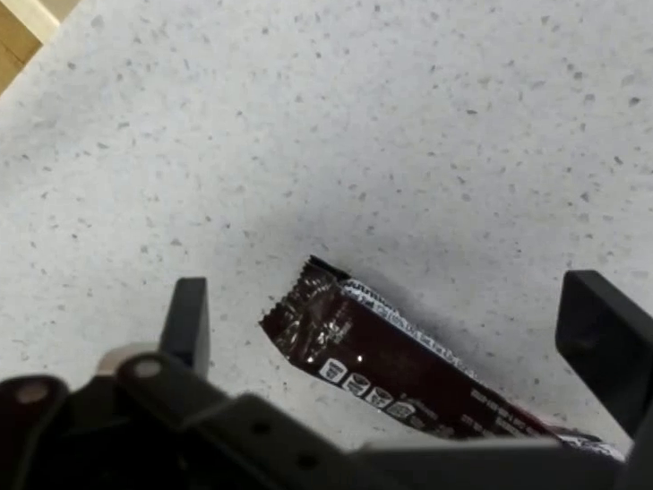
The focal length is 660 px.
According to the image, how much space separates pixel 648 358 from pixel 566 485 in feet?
0.16

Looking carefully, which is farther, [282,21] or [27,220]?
[27,220]

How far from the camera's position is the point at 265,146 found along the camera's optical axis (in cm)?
20.4

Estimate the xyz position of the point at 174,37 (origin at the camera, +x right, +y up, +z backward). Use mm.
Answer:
(-45, 62, -191)

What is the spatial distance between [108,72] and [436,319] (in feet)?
0.44

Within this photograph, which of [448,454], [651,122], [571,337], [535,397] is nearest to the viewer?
[448,454]

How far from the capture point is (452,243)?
0.21m

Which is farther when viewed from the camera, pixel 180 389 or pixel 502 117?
pixel 502 117

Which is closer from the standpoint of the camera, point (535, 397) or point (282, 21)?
point (282, 21)

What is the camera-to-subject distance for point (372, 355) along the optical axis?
0.21 m

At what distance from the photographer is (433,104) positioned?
195 millimetres

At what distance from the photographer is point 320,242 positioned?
218mm

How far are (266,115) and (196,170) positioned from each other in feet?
0.10

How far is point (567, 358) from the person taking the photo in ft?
0.54

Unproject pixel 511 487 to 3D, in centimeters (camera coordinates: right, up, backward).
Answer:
(2.5, -3.3, -9.3)

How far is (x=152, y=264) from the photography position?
0.744 ft

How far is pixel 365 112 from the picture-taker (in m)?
0.20

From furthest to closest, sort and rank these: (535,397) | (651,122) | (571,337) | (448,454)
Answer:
(535,397) → (651,122) → (571,337) → (448,454)

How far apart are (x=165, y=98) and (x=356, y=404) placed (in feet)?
0.43

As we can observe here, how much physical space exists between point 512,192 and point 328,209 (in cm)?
5.6

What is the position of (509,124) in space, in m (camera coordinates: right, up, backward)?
(0.052, 0.035, -0.196)

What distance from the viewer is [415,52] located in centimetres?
18.9

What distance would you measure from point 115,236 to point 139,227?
0.01 metres
